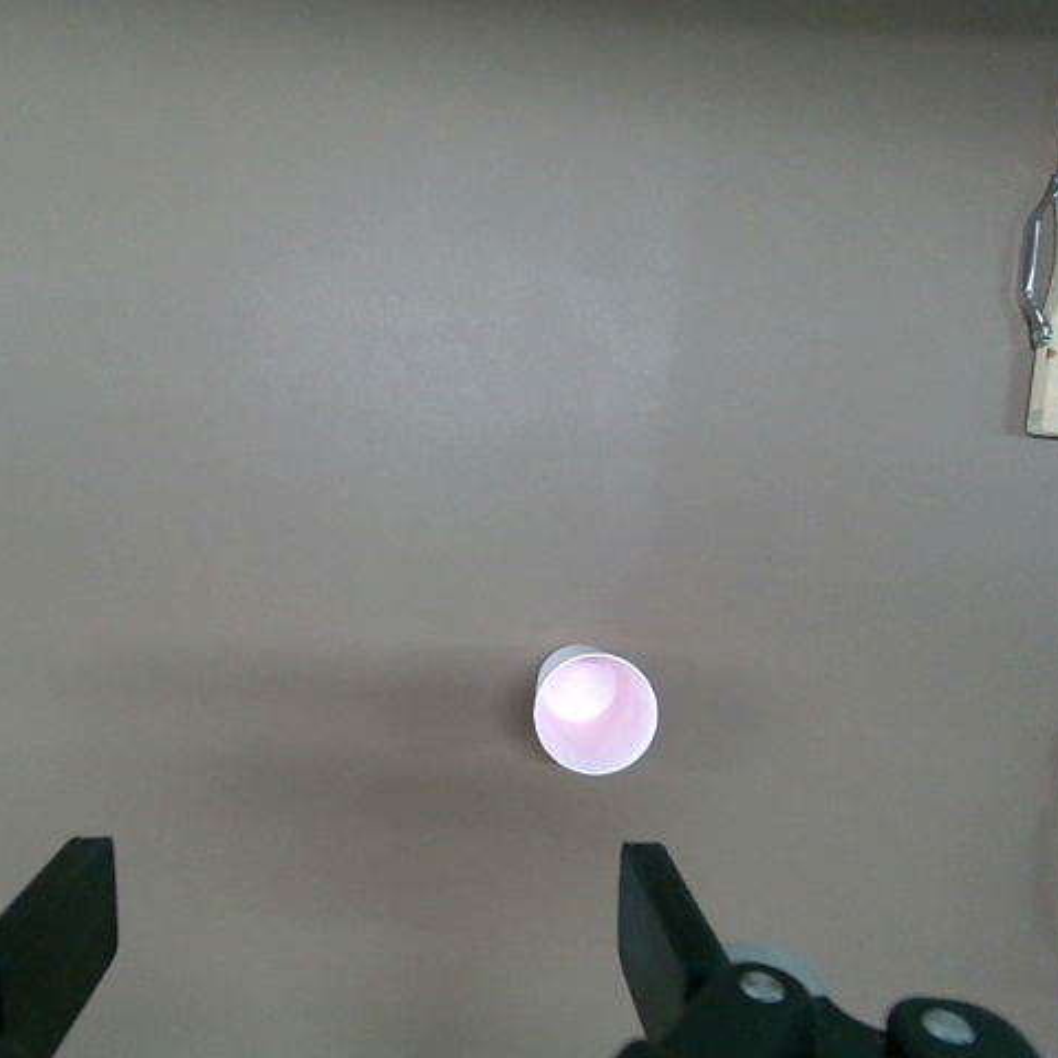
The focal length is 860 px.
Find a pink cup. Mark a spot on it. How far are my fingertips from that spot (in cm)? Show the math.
Where the fingertips would meet: at (372, 861), depth: about 16.4 cm
Pink cup: at (598, 706), depth: about 60.9 cm
Ahead = object depth - fingertip depth = 60.9 - 16.4 = 44.5 cm
Right of the fingertips: about 13.3 cm
Down from the fingertips: about 5.7 cm
Straight-line distance = sqrt(ahead^2 + right^2 + down^2) = sqrt(44.5^2 + 13.3^2 + 5.7^2) = 46.8 cm
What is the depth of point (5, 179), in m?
0.586
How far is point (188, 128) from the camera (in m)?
0.581
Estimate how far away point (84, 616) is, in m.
0.613
